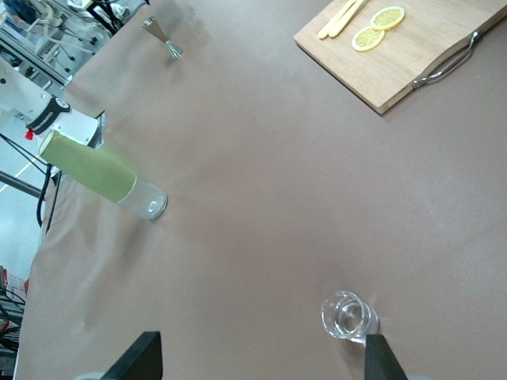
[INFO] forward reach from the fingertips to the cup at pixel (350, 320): 9.4 inches
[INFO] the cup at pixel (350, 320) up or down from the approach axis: down
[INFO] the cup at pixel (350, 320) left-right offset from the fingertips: 3.4 inches to the right
